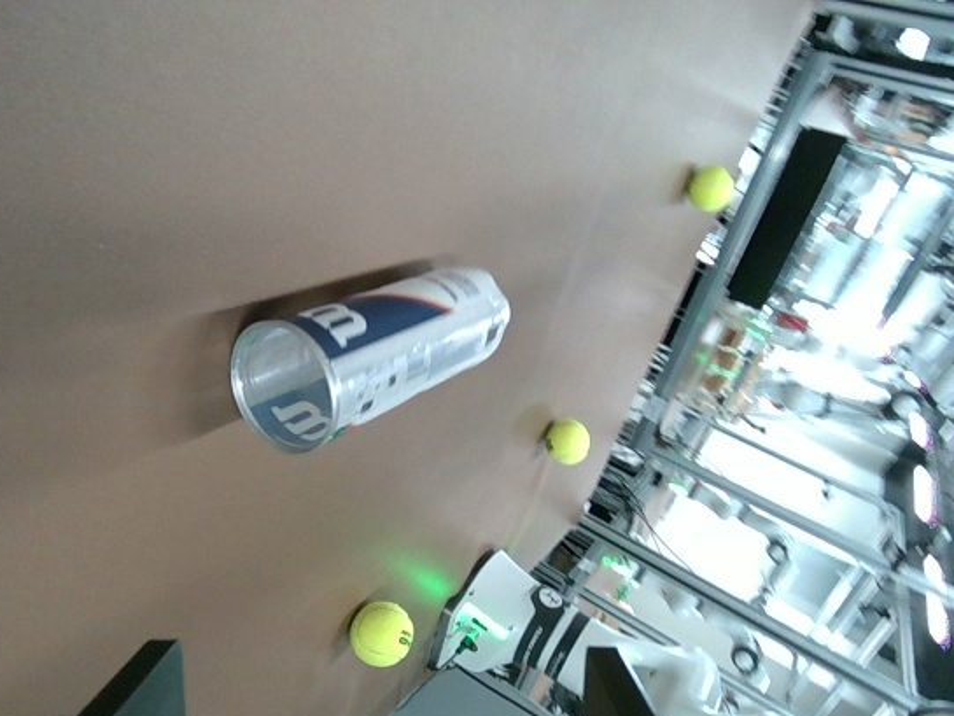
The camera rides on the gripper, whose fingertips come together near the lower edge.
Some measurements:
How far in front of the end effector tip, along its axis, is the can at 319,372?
Estimated 20.4 centimeters.
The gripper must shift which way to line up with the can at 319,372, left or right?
I'd say left.
